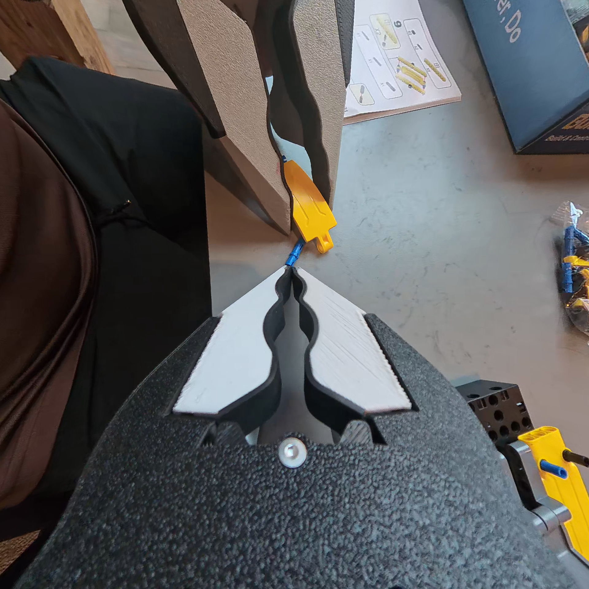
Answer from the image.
- Give the depth of the point at (241, 45) relative to the camera. (Unit: mm)
- ~98 millimeters
- Guess how far the point at (583, 168) is from the lens. (Unit: mm)
- ~229 millimeters
- Which object lies further away from the lens, the point at (20, 489) or the point at (368, 420)?
- the point at (20, 489)
- Need depth of the point at (426, 340) from the camera. (Unit: mm)
- ~164 millimeters
